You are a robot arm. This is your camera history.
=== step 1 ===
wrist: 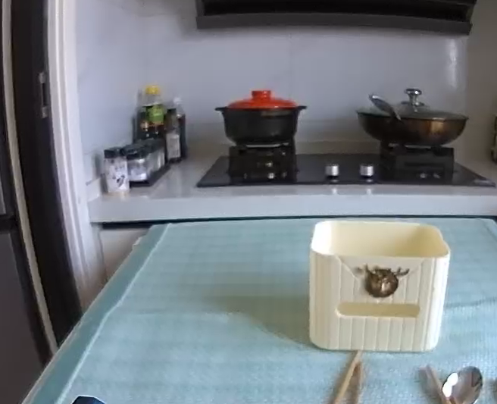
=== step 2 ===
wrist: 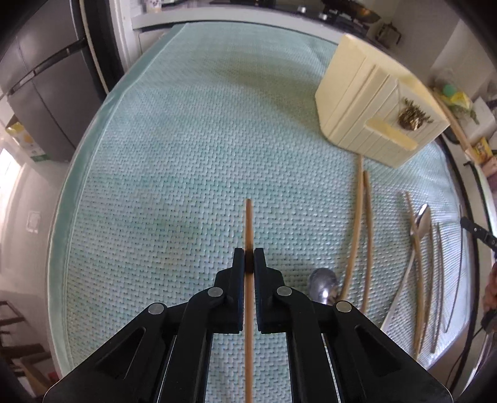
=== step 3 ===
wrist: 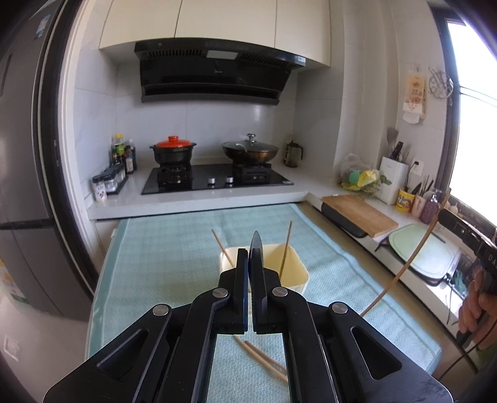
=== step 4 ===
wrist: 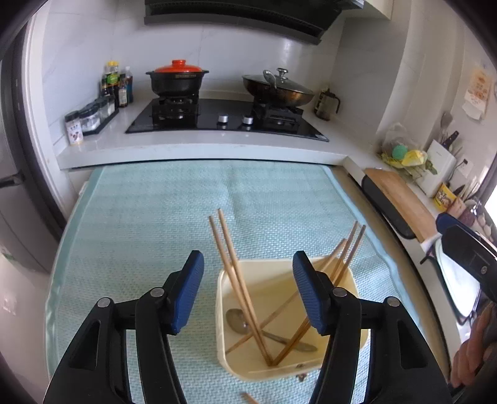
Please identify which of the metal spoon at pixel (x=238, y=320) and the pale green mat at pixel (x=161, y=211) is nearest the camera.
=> The metal spoon.
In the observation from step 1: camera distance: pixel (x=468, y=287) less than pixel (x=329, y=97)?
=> Yes.
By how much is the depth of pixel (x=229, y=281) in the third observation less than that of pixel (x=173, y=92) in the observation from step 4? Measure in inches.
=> 19.8 inches.
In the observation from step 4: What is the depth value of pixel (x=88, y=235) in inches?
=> 11.9 inches.
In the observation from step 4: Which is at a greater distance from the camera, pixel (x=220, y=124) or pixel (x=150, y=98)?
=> Pixel (x=150, y=98).
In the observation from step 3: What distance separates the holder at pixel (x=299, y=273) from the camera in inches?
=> 14.7 inches.
